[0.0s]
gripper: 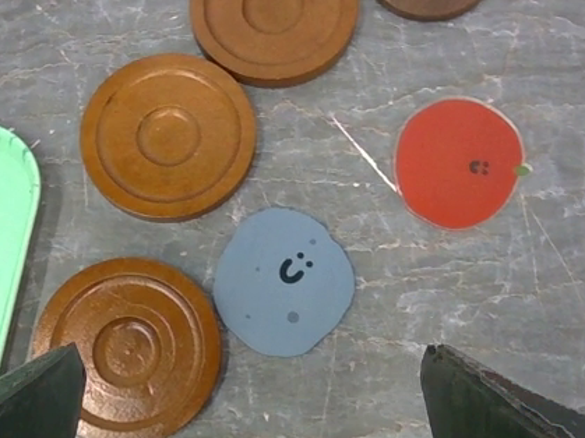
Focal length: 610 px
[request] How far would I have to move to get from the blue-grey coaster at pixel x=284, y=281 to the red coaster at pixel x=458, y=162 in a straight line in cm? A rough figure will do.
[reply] 13
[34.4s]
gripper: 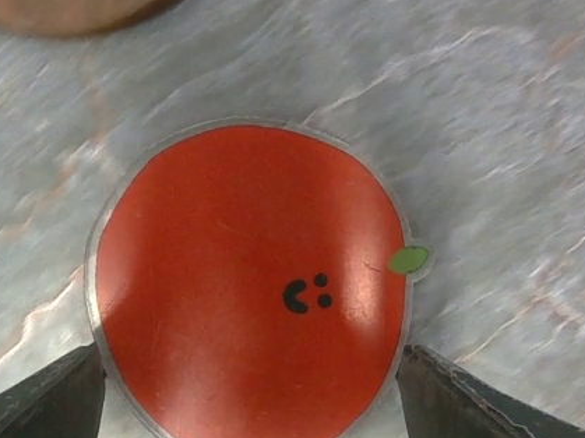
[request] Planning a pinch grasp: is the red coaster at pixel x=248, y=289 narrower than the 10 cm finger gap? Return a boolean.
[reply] true
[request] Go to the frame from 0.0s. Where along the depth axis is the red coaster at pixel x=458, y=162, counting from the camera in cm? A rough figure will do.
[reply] 38
